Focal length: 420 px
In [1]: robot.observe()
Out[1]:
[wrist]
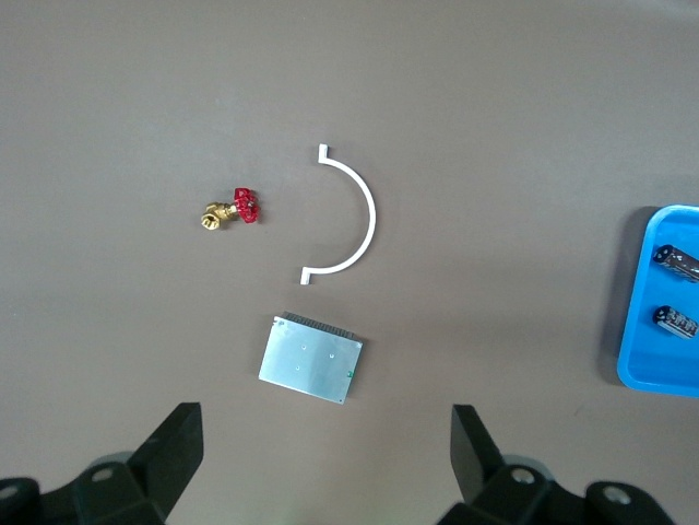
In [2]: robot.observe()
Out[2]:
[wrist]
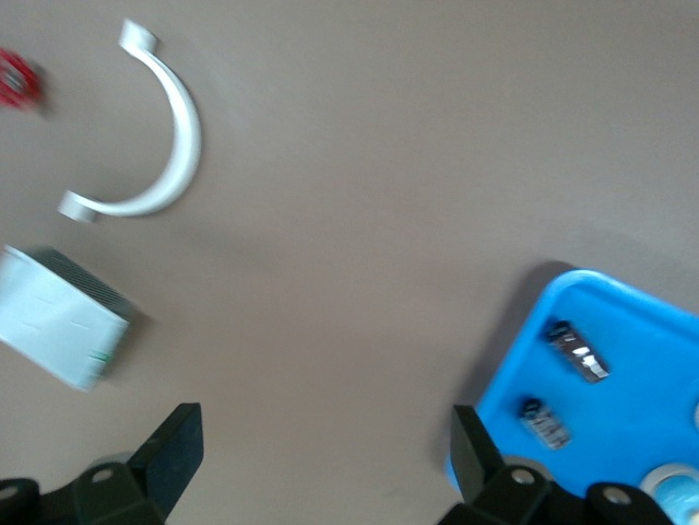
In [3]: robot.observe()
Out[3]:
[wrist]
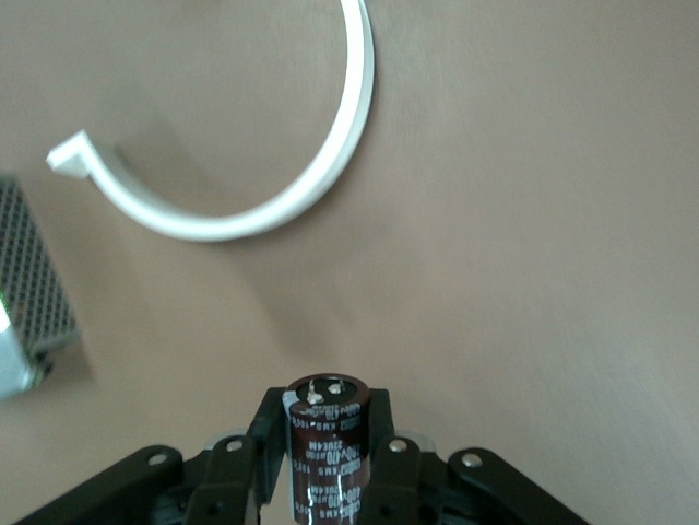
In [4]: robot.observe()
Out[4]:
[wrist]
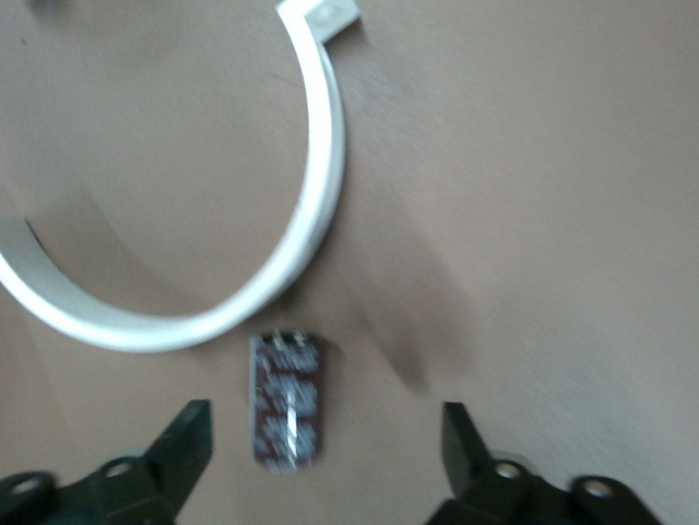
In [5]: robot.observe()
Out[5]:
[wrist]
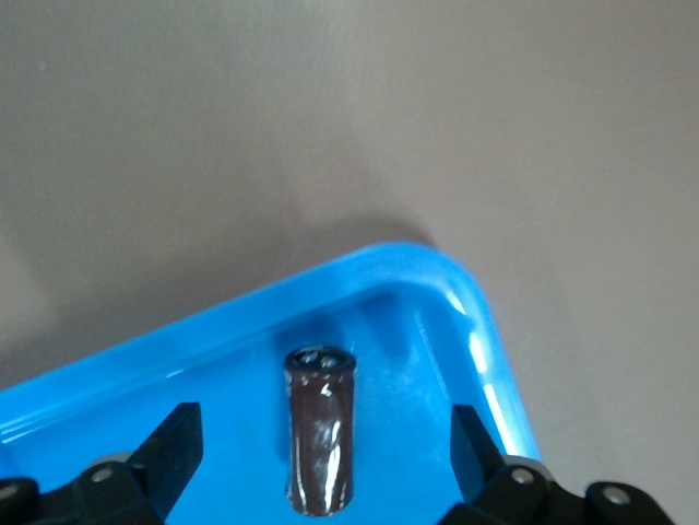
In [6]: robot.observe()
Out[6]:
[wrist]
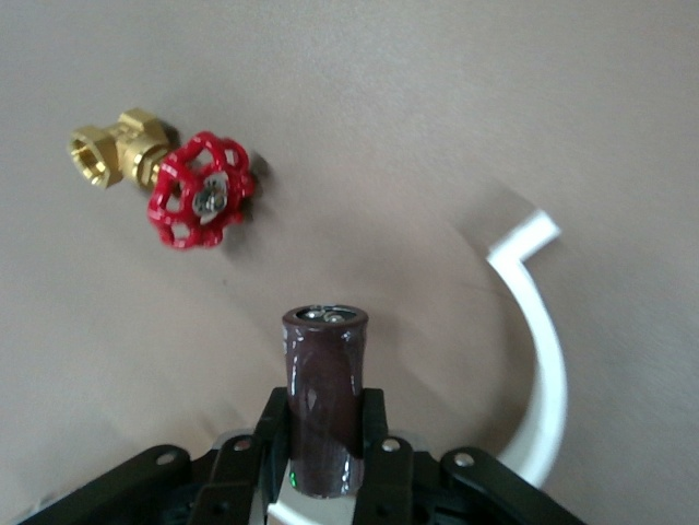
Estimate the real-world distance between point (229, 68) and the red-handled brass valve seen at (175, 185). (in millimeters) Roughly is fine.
66
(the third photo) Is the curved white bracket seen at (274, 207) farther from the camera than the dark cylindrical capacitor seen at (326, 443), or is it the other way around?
curved white bracket
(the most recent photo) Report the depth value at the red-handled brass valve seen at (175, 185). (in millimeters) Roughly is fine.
163
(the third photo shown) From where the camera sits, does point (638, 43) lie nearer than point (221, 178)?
yes
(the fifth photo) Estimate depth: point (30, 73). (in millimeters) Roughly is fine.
165
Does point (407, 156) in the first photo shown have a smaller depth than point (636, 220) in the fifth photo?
no
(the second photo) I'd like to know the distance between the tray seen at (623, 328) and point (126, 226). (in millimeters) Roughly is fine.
524
